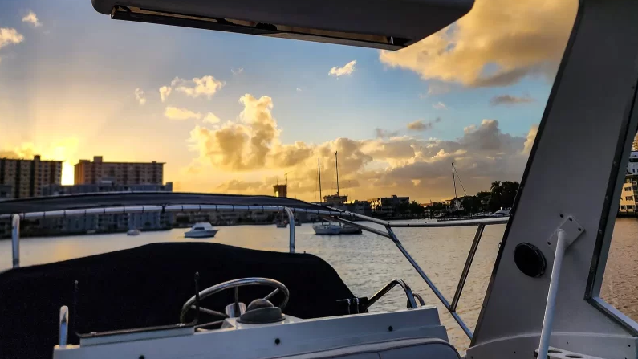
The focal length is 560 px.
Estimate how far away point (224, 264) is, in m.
3.23
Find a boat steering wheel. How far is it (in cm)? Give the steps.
Location: (235, 287)
Edge pixels: (182, 305), (283, 283)
Size in the image = √((283 - 182)² + (305 - 283)²) = 103 px
Actual size ≈ 39.0 cm
Distance from the camera = focal length × actual size / size in the image = 560 × 39.0 / 103 = 212.0 cm
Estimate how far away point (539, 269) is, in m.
2.11
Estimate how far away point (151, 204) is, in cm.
256.7
